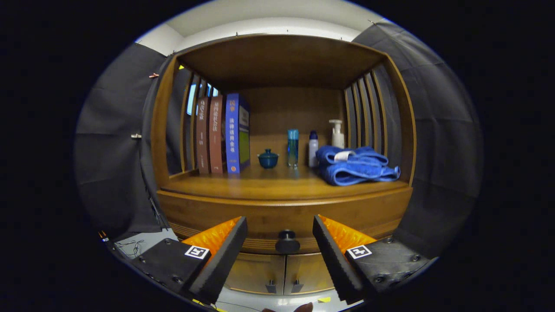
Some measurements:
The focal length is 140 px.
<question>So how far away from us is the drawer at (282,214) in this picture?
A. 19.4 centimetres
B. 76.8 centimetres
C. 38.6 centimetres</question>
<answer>A</answer>
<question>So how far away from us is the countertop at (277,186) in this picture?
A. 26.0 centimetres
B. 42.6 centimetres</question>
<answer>A</answer>
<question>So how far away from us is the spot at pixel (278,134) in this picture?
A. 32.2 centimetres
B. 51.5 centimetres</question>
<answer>B</answer>
